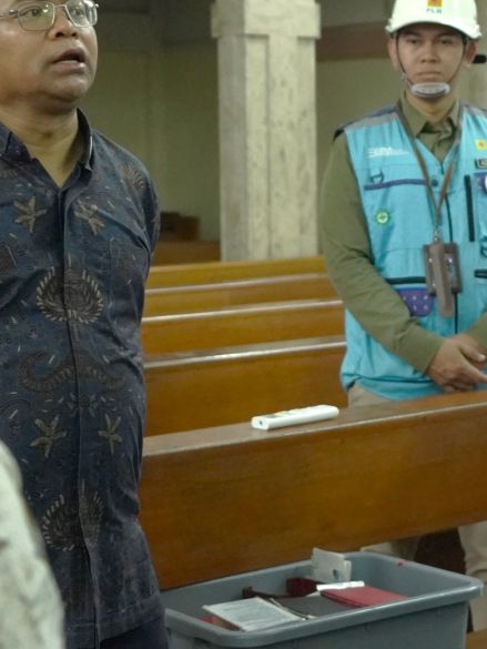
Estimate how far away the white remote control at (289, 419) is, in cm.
300.4
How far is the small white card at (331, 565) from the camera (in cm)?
264.1
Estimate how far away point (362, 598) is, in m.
2.523
